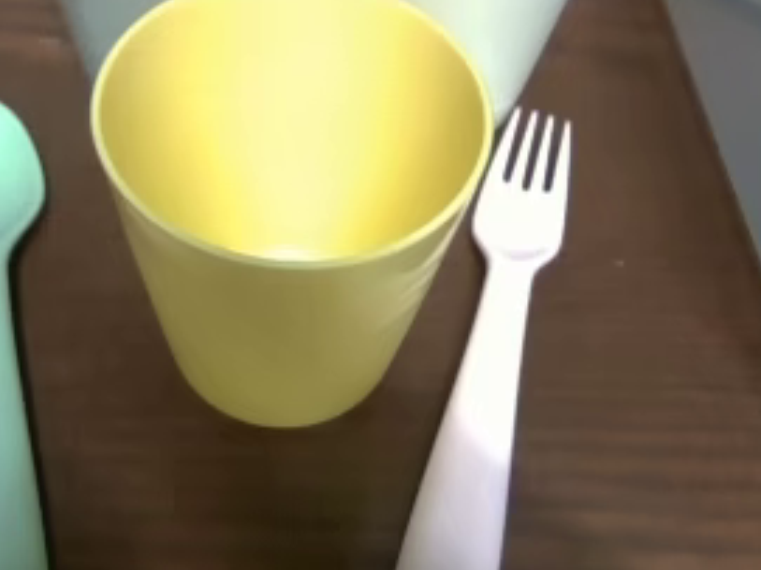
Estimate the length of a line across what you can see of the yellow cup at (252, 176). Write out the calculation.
Actual size ≈ 7.1 cm
Edge pixels: (93, 101), (437, 265)
Size in the image = sqrt((437 - 93)^2 + (265 - 101)^2) = 381 px
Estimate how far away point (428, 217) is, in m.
0.19
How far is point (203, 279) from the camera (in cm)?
16.2
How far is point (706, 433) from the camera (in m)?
0.23
